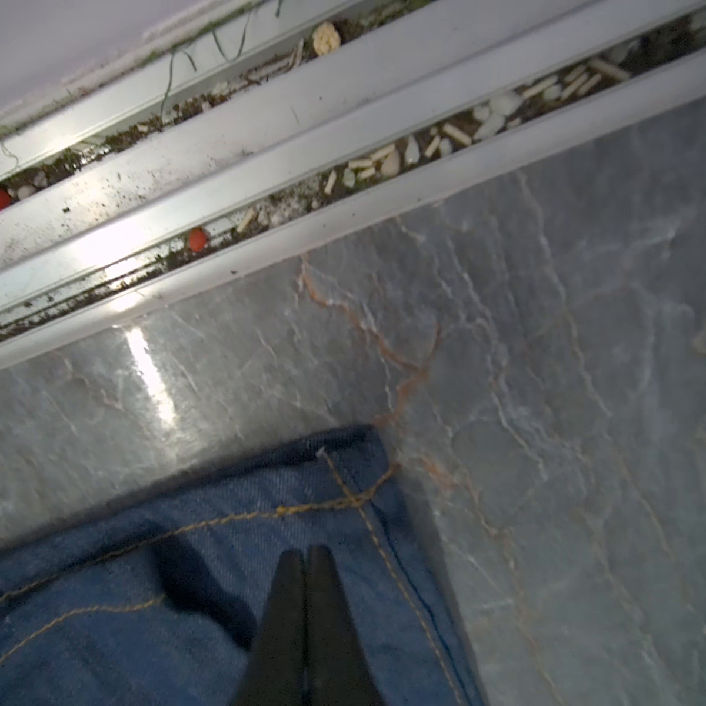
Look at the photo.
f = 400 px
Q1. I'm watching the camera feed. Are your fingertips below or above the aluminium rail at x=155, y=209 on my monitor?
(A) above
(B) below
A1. (B) below

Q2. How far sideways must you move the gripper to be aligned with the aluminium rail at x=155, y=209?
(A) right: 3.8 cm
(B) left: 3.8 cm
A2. (B) left: 3.8 cm

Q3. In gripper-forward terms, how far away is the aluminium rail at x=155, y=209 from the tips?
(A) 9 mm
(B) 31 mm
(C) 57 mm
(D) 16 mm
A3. (C) 57 mm

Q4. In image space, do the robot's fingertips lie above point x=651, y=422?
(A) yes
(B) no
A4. (B) no

